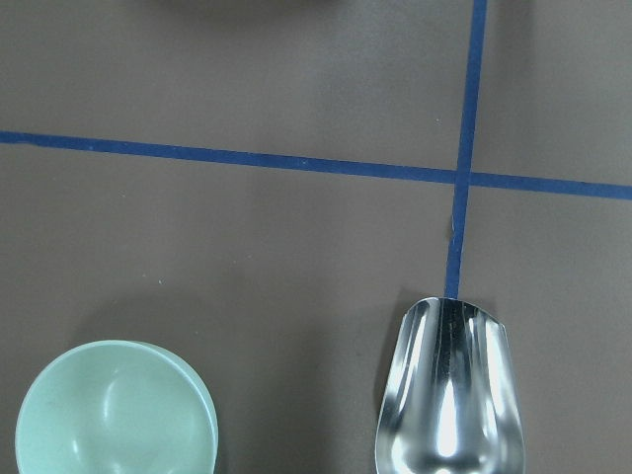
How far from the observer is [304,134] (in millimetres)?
348

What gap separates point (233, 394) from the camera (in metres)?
0.347

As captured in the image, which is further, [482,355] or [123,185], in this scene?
[123,185]

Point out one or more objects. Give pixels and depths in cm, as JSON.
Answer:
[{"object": "metal scoop", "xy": [449, 396], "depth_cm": 31.8}]

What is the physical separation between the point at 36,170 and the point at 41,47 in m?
0.099

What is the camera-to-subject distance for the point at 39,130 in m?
0.364

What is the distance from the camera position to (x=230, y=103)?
0.353m

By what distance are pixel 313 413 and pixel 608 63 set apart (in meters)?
0.337

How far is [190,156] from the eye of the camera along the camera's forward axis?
0.354 m

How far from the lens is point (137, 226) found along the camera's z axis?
14.02 inches

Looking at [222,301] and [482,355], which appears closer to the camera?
[482,355]

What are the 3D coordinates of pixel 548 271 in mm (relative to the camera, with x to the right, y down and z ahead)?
(168, 26, 332)

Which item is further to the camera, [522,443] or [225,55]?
[225,55]

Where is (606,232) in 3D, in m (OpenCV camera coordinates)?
(0.209, -0.002, 0.329)

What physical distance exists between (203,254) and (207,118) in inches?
4.16

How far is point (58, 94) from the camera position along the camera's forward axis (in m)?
0.364

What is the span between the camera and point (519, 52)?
0.337 metres

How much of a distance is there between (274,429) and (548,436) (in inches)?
7.87
